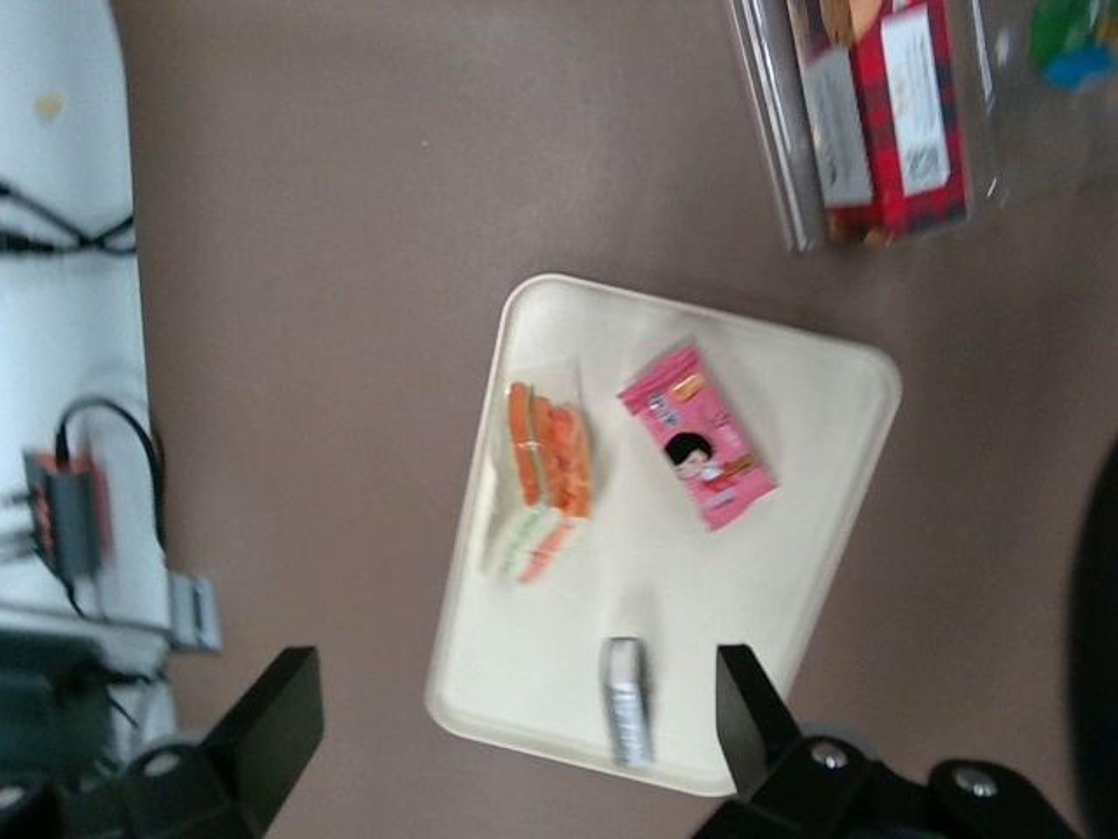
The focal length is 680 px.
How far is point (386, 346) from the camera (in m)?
0.469
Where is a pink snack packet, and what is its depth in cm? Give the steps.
Location: (673, 397)
Opposite edges: (652, 366), (748, 506)
Size in the image = sqrt((748 - 652)^2 + (506 - 366)^2) = 170 px
Actual size ≈ 11.2 cm
Distance from the camera = focal length * actual size / size in the image = 680 * 11.2 / 170 = 44.8 cm
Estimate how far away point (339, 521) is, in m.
0.512
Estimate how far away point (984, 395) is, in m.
0.440
